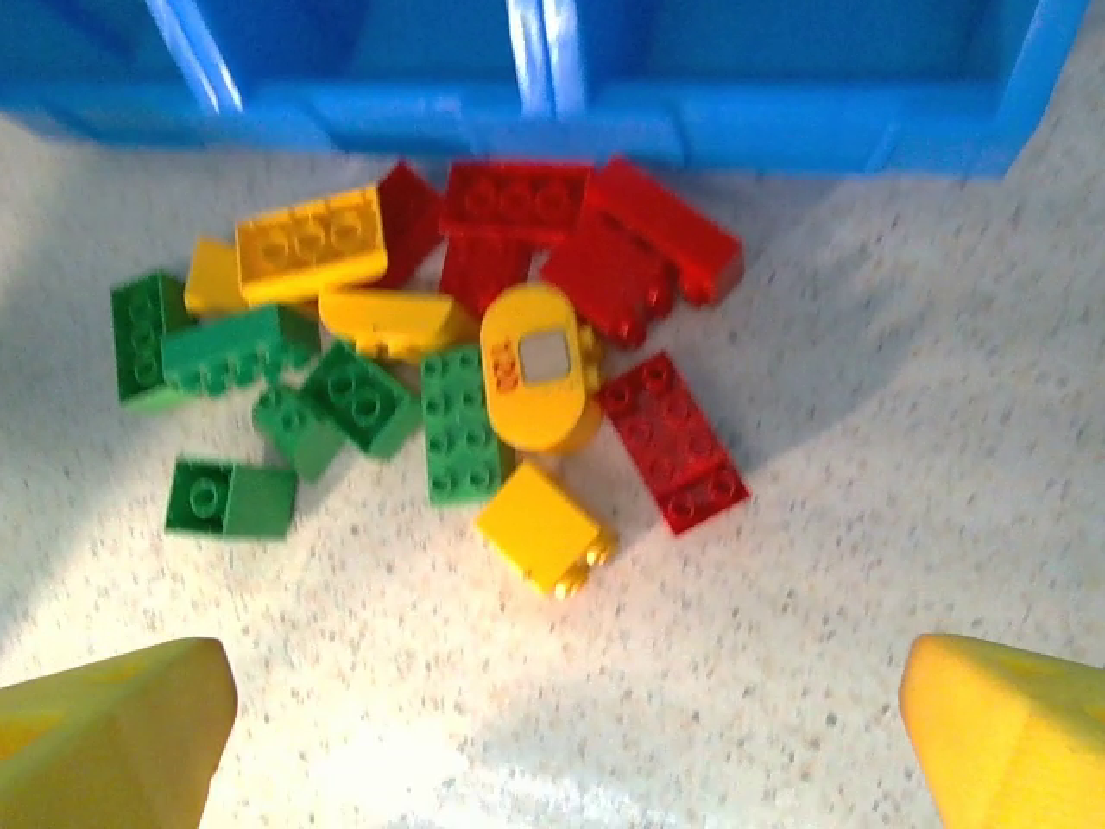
[request] Edge to edge, how wide is the yellow brick?
[reply] The true width of the yellow brick is 1.7 inches.
[request] What is the depth value of the yellow brick?
[reply] In camera coordinates, the yellow brick has a depth of 9.6 inches.
